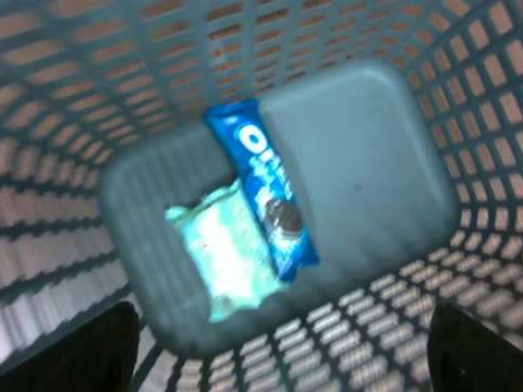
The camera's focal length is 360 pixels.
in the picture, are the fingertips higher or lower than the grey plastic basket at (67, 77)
Lower
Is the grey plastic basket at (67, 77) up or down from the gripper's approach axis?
up
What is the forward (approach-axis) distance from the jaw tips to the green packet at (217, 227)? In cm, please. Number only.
23.3
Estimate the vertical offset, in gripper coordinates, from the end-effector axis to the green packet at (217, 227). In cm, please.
down: 10.9
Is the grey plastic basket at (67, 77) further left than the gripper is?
Yes
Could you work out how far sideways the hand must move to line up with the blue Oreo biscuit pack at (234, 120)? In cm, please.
left: 4.5
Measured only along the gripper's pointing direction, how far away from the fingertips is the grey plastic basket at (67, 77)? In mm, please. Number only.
153
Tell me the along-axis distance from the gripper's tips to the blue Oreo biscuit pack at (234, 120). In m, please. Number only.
0.287
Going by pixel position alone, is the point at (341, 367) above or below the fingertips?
Below
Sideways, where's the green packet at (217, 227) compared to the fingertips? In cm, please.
left: 6.2
